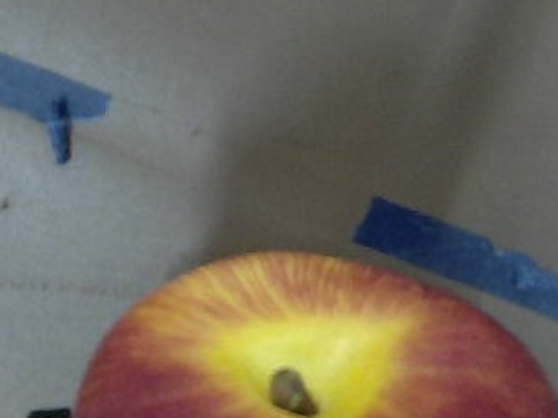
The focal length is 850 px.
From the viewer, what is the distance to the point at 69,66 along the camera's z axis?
0.495ft

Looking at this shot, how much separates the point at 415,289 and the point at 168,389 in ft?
0.145

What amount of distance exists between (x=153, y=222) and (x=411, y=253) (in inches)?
1.91

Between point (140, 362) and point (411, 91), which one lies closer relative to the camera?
point (140, 362)

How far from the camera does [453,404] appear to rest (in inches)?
4.64

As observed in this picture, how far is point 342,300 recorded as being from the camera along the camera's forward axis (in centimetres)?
13.5

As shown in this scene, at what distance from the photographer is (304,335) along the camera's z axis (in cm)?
12.9

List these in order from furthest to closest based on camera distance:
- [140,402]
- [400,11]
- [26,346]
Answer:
[26,346] > [400,11] > [140,402]

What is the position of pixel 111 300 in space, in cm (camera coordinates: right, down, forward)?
(-3.3, 1.8, 16.8)

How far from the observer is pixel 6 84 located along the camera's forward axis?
0.503 ft

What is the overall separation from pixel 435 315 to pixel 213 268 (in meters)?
0.036

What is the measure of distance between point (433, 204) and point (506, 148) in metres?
0.016

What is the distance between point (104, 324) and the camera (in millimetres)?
171

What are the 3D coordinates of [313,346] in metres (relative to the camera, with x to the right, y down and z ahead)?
(0.005, 0.020, 0.128)

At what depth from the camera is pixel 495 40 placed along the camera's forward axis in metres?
0.141

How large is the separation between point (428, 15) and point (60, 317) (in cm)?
9.3

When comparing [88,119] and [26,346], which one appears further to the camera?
[26,346]

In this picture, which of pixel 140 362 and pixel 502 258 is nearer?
pixel 140 362

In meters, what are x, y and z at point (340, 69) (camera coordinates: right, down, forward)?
(0.011, -0.024, 0.146)

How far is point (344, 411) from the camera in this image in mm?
118

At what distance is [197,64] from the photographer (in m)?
0.148

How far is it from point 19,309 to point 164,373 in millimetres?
62

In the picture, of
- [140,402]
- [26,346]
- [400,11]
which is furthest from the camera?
[26,346]
